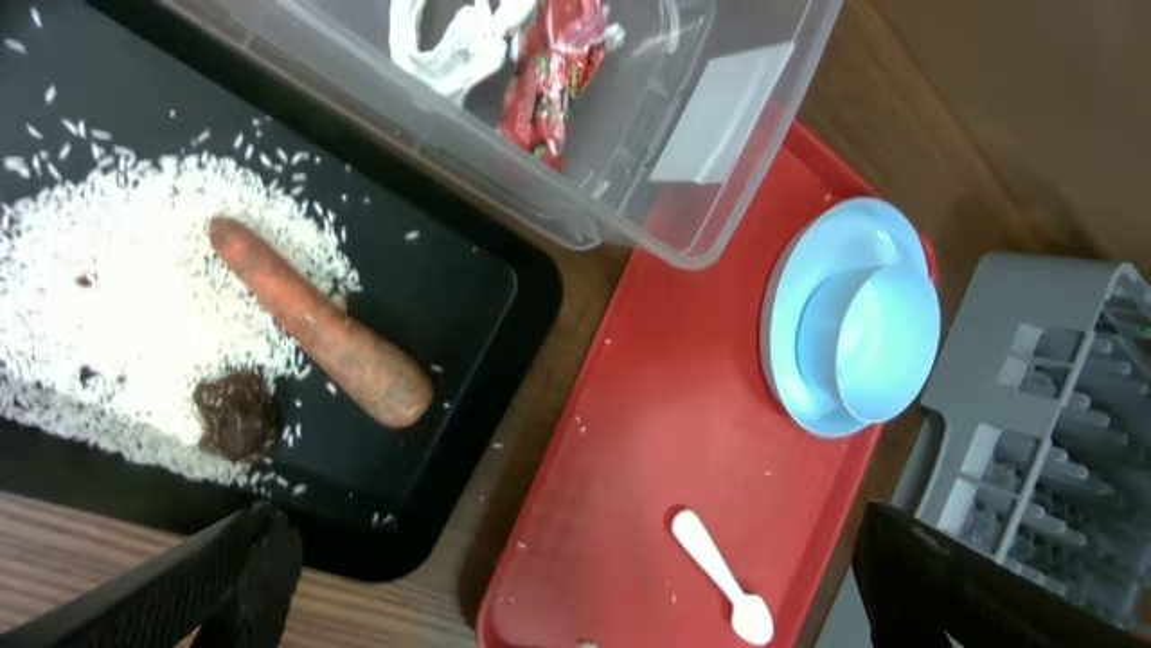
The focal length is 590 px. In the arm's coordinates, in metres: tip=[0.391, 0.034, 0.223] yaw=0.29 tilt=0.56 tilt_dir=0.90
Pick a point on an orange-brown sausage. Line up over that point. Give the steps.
Orange-brown sausage: at (382, 378)
Going straight down, the gripper lands at: (374, 336)
Offset right in the picture ≈ 0.002 m
Offset up in the picture ≈ -0.019 m
Picture right, in the arm's axes = (cos(yaw), sin(yaw)) = (cos(0.29), sin(0.29)) = (0.958, 0.286)
Picture up, in the arm's axes = (-sin(yaw), cos(yaw)) = (-0.286, 0.958)
Move = offset right * picture right + offset up * picture up = 0.002 * (0.958, 0.286) + (-0.019) * (-0.286, 0.958) = (0.007, -0.018) m
New position = tip + move = (0.391, 0.034) + (0.007, -0.018) = (0.398, 0.016) m
Length of the move = sqrt(0.007^2 + (-0.018)^2) = 0.019 m
Lined up already (within 0.02 m)? 0.019 < 0.02, so yes
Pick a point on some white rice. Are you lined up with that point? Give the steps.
White rice: at (166, 324)
Going straight down, the gripper lands at: (374, 336)
Offset right in the picture ≈ -0.087 m
Offset up in the picture ≈ 0.007 m
Picture right, in the arm's axes = (cos(yaw), sin(yaw)) = (cos(0.29), sin(0.29)) = (0.958, 0.286)
Picture up, in the arm's axes = (-sin(yaw), cos(yaw)) = (-0.286, 0.958)
Move = offset right * picture right + offset up * picture up = -0.087 * (0.958, 0.286) + 0.007 * (-0.286, 0.958) = (-0.085, -0.018) m
New position = tip + move = (0.391, 0.034) + (-0.085, -0.018) = (0.306, 0.016) m
Length of the move = sqrt((-0.085)^2 + (-0.018)^2) = 0.087 m
Lined up (within 0.02 m)? 0.087 >= 0.02, so no
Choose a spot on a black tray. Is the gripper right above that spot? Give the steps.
Black tray: at (461, 285)
Going straight down, the gripper lands at: (374, 336)
Offset right in the picture ≈ 0.050 m
Offset up in the picture ≈ 0.022 m
Picture right, in the arm's axes = (cos(yaw), sin(yaw)) = (cos(0.29), sin(0.29)) = (0.958, 0.286)
Picture up, in the arm's axes = (-sin(yaw), cos(yaw)) = (-0.286, 0.958)
Move = offset right * picture right + offset up * picture up = 0.050 * (0.958, 0.286) + 0.022 * (-0.286, 0.958) = (0.042, 0.035) m
New position = tip + move = (0.391, 0.034) + (0.042, 0.035) = (0.433, 0.069) m
Length of the move = sqrt(0.042^2 + 0.035^2) = 0.055 m
Lined up (within 0.02 m)? 0.055 >= 0.02, so no
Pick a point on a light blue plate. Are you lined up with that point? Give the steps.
Light blue plate: at (856, 236)
Going straight down, the gripper lands at: (374, 336)
Offset right in the picture ≈ 0.363 m
Offset up in the picture ≈ 0.051 m
Picture right, in the arm's axes = (cos(yaw), sin(yaw)) = (cos(0.29), sin(0.29)) = (0.958, 0.286)
Picture up, in the arm's axes = (-sin(yaw), cos(yaw)) = (-0.286, 0.958)
Move = offset right * picture right + offset up * picture up = 0.363 * (0.958, 0.286) + 0.051 * (-0.286, 0.958) = (0.333, 0.153) m
New position = tip + move = (0.391, 0.034) + (0.333, 0.153) = (0.724, 0.187) m
Length of the move = sqrt(0.333^2 + 0.153^2) = 0.366 m
Lined up (within 0.02 m)? 0.366 >= 0.02, so no
